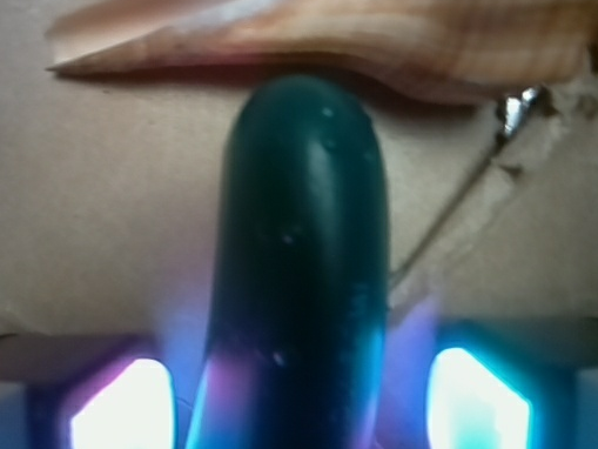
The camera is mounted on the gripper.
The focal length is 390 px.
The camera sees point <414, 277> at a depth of 7 centimetres.
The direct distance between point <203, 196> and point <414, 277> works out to 4 centimetres.
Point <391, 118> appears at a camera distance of 7 centimetres.
